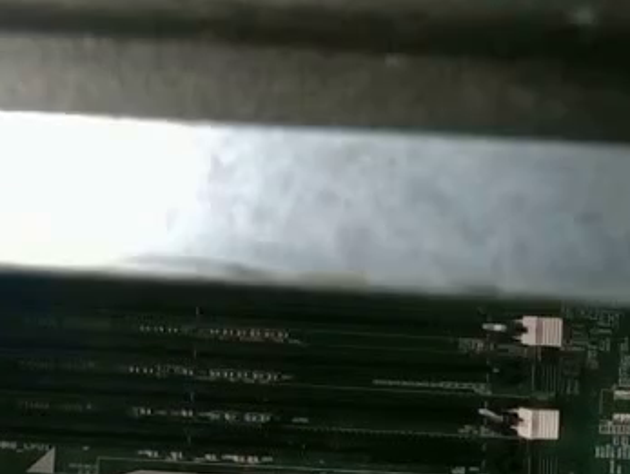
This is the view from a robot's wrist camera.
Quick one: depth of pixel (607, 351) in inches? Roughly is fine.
7
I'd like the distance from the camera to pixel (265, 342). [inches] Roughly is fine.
7
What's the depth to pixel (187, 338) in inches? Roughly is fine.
7
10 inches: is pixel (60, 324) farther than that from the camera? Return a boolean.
false
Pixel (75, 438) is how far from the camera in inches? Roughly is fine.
7
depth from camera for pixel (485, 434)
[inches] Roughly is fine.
7
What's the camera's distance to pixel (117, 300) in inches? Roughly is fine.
7
